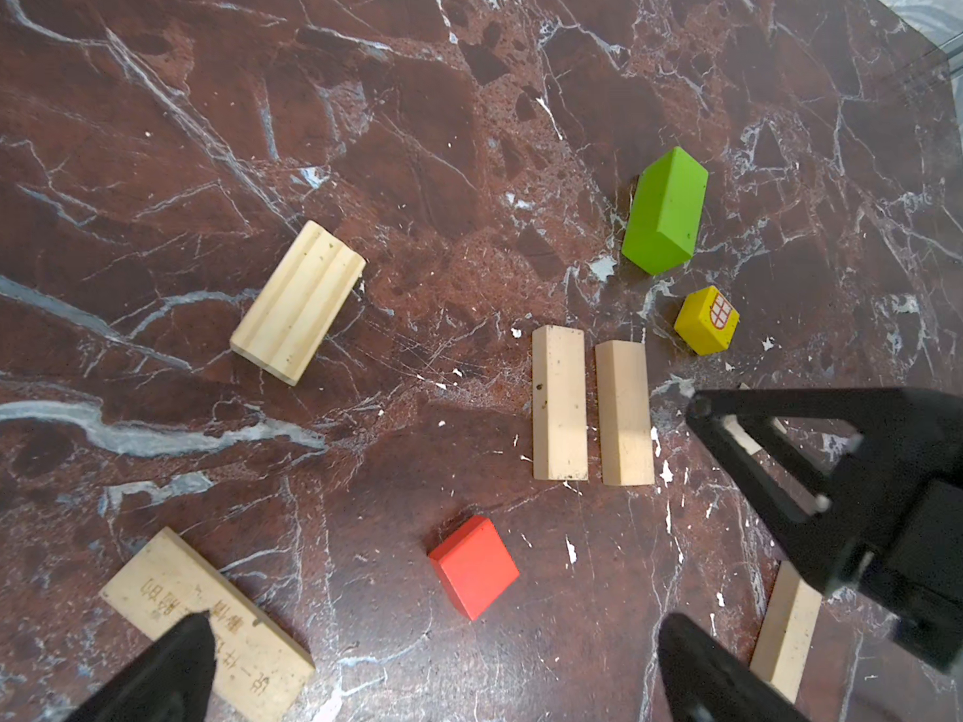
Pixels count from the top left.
left or right for the small wood block at pixel (165, 584) Answer: left
Would the gripper still be short of the plain plank at pixel (785, 639) after advancing 5cm in the direction it points? Return a boolean. Answer: true
In the approach direction, what's the distance between the fingertips and the small wood block at pixel (165, 584)? Answer: 4.8cm
How far is the red cube at pixel (475, 567) from the end effector fingertips? Answer: 10.7cm
right shift needed to reach the plain plank at pixel (785, 639)? Return a boolean. Answer: true
